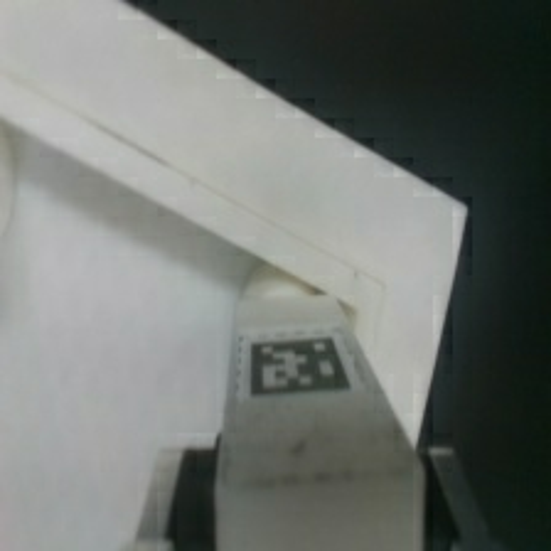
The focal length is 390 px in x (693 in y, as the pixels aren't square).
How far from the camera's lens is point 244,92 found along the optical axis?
0.111 m

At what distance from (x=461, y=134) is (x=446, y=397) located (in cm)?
5.8

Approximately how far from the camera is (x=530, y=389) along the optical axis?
158 mm

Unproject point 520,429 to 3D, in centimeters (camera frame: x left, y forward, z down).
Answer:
(-9.9, 16.0, 3.6)

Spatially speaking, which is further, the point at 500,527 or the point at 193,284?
the point at 500,527

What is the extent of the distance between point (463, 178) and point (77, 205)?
0.141 m

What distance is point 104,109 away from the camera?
0.110m

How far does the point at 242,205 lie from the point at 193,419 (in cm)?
6.0

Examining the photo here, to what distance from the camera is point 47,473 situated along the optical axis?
151mm

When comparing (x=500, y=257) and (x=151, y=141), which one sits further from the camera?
(x=500, y=257)

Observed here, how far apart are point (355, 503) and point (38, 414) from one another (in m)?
0.135

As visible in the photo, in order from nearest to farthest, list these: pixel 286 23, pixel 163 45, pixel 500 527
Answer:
pixel 163 45
pixel 286 23
pixel 500 527

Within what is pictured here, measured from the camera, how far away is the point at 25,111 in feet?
0.356

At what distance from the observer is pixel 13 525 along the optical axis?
15.3 centimetres

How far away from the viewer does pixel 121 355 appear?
0.479 feet

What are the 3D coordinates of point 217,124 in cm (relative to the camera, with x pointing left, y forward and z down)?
(1.8, 11.2, -2.4)

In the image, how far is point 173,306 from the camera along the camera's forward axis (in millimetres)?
145

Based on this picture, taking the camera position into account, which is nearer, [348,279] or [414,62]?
[348,279]

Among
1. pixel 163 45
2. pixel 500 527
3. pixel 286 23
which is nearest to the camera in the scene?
pixel 163 45

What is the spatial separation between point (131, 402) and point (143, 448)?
0.038 feet

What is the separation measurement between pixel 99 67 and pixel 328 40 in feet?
0.245

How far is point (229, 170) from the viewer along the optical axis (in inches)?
4.47

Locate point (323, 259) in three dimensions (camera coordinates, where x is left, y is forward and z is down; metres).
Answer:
(-0.013, 0.118, -0.002)
